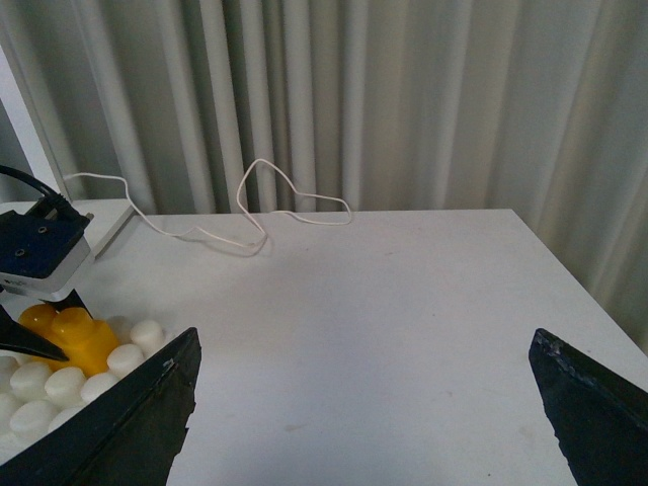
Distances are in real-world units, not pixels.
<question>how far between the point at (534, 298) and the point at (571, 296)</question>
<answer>42 millimeters.</answer>
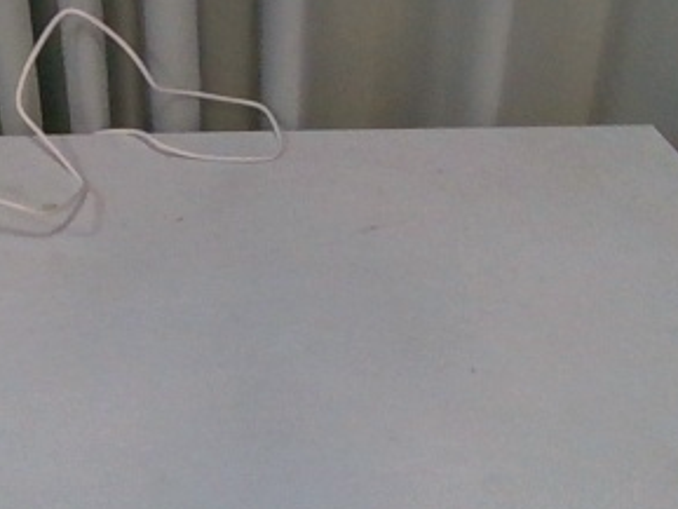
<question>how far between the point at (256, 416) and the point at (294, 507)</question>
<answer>50 millimeters.</answer>
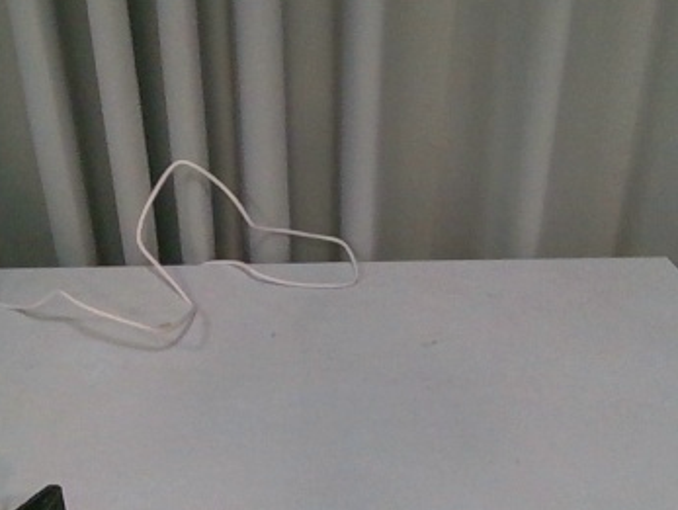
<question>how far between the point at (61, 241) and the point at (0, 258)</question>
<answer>69 millimeters.</answer>
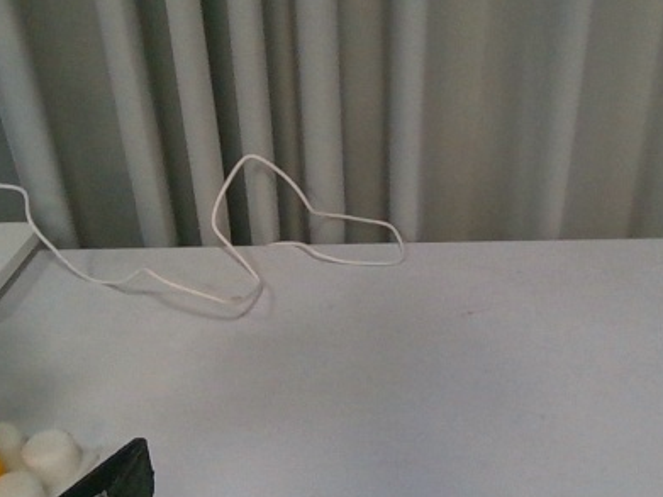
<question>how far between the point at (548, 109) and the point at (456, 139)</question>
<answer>83 millimeters.</answer>
